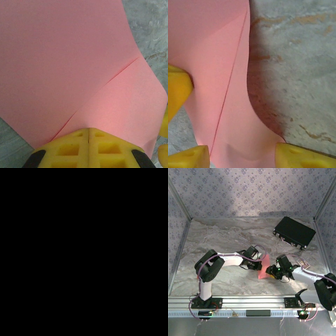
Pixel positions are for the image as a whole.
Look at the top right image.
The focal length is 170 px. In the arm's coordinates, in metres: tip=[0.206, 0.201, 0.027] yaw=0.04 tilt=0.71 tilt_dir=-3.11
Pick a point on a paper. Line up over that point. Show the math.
Paper: at (214, 49)
Where the gripper would land: (252, 143)
Offset right in the picture ≈ -0.031 m
Offset up in the picture ≈ 0.051 m
Picture right, in the arm's axes = (cos(yaw), sin(yaw)) = (cos(0.04), sin(0.04)) = (0.999, 0.040)
Picture up, in the arm's axes = (-sin(yaw), cos(yaw)) = (-0.040, 0.999)
Move = offset right * picture right + offset up * picture up = -0.031 * (0.999, 0.040) + 0.051 * (-0.040, 0.999) = (-0.033, 0.050) m
New position = tip + move = (0.206, 0.201) + (-0.033, 0.050) = (0.173, 0.251) m
Length of the move = sqrt((-0.033)^2 + 0.050^2) = 0.060 m
Lined up before moving (within 0.02 m)? 0.060 >= 0.02, so no
